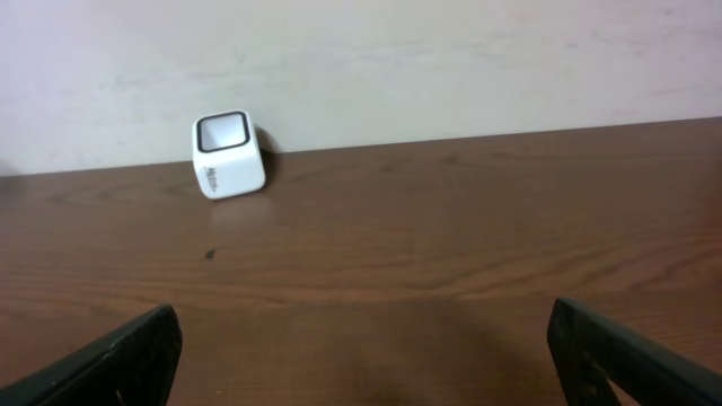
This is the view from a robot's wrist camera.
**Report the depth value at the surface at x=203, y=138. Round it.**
The distance between the lens and the surface at x=203, y=138 is 51 cm.

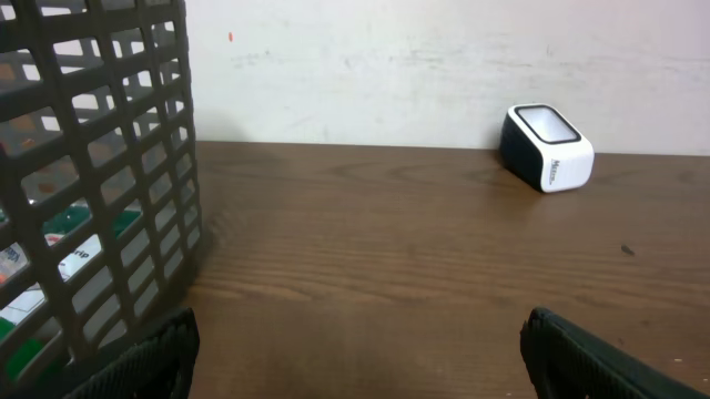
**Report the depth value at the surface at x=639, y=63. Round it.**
The distance between the lens and the surface at x=639, y=63 is 54 cm.

